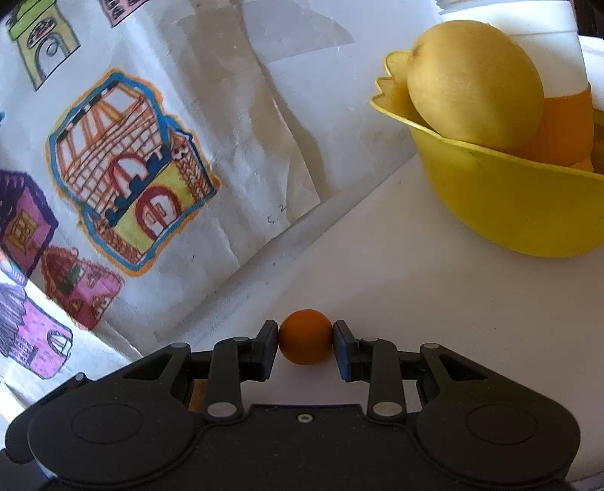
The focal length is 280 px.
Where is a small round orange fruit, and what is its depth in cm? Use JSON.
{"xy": [305, 334], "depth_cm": 13.8}
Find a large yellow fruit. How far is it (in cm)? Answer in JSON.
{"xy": [475, 85], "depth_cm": 6.6}
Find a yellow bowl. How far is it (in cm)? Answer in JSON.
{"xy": [512, 213], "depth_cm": 10.9}
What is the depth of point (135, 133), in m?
0.117
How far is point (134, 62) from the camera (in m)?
0.097
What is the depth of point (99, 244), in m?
0.130
